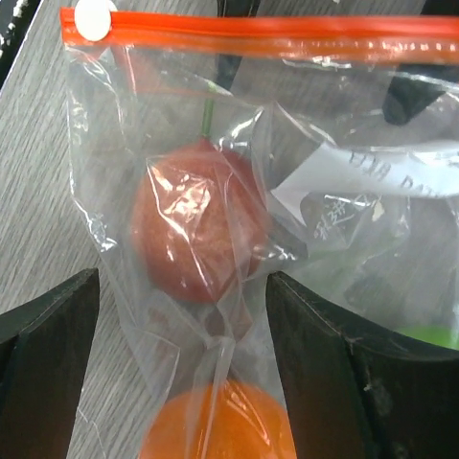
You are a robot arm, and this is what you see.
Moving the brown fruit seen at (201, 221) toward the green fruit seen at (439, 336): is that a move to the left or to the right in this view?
Right
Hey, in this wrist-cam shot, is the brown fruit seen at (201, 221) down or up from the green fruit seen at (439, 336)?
Up
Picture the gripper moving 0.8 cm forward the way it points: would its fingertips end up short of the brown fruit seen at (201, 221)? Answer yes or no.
Yes
